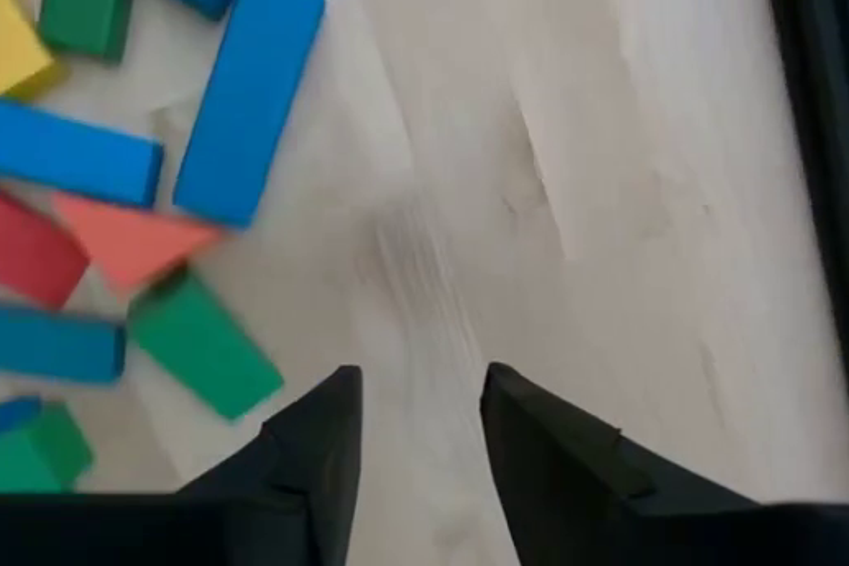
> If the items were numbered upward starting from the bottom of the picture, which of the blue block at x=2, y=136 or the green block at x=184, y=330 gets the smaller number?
the green block
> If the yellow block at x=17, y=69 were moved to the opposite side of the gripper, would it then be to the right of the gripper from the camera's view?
yes
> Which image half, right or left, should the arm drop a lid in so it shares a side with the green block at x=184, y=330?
left
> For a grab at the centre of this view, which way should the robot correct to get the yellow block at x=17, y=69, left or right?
left
